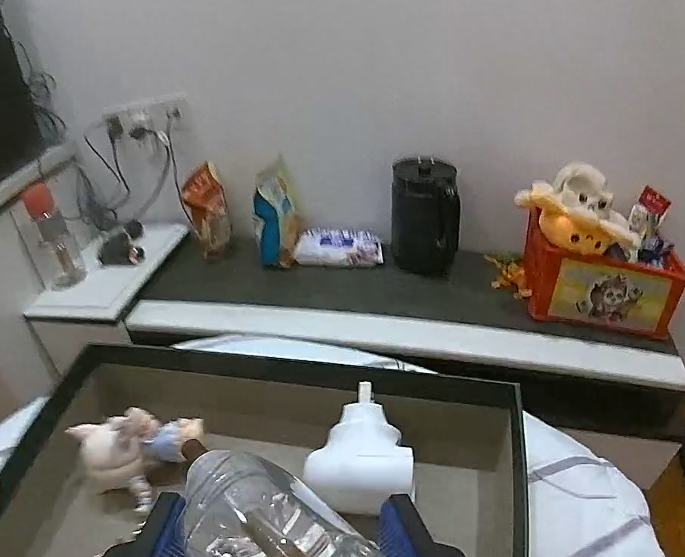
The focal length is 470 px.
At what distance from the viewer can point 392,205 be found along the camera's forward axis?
978mm

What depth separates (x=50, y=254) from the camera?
0.957 meters

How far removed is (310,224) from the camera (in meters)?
1.133

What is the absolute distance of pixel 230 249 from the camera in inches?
43.76

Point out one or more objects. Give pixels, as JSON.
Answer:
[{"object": "clear plastic bottle", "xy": [283, 550]}]

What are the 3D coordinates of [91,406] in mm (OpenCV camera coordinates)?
(-174, 83, 280)

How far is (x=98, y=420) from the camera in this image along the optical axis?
286mm

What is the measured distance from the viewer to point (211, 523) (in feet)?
0.320

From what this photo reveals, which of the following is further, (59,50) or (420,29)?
(59,50)

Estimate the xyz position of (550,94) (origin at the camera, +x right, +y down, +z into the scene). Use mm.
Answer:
(436, -405, 856)

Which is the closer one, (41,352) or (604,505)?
(604,505)

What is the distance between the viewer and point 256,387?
10.74 inches

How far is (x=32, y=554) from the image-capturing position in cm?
19.7

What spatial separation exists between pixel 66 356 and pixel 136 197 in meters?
0.454

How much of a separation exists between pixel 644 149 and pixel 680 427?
1.942 feet

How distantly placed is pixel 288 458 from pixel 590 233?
0.692m

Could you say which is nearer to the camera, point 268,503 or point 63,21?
point 268,503

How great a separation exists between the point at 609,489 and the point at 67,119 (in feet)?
4.414
